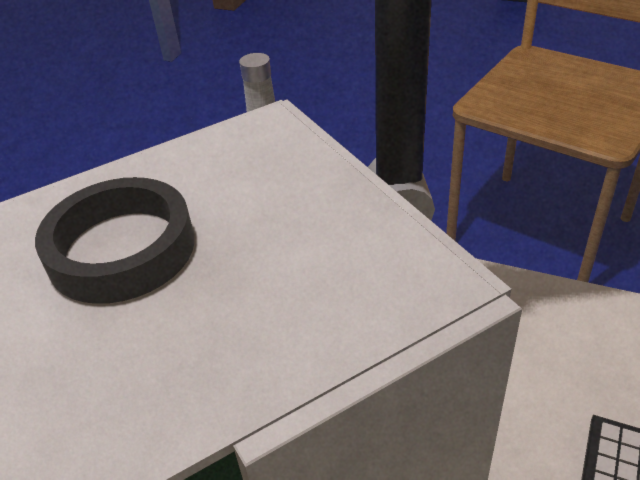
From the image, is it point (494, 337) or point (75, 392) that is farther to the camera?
point (494, 337)

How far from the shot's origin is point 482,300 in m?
0.396

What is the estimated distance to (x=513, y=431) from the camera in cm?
67.9

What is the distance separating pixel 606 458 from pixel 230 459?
0.357 meters

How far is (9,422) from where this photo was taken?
355 millimetres

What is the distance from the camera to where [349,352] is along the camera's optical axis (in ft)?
1.229

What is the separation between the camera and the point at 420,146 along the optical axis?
0.654 metres

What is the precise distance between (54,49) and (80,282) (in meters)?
3.072

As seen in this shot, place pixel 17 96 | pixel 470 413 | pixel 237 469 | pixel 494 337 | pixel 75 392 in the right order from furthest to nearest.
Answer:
pixel 17 96
pixel 237 469
pixel 470 413
pixel 494 337
pixel 75 392

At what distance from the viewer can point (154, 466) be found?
33.0cm

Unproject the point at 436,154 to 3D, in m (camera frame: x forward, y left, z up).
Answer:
(2.297, -0.401, 0.294)

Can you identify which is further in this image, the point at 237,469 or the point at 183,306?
the point at 237,469

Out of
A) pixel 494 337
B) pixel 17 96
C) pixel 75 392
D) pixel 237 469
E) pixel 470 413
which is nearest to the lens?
pixel 75 392

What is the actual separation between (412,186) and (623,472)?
33.4cm

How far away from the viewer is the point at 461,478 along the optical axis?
1.618 feet

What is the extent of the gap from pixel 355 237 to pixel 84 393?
0.193m

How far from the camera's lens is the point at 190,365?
375 millimetres

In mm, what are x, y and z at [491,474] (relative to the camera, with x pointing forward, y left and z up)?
(646, -166, -227)

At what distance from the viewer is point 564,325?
2.543ft

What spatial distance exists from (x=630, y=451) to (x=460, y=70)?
228.0 centimetres

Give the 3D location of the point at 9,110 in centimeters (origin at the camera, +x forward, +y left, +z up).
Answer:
(272.5, 126.9, 52.9)

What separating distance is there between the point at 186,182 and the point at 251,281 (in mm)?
123

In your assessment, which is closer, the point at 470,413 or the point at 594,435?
the point at 470,413
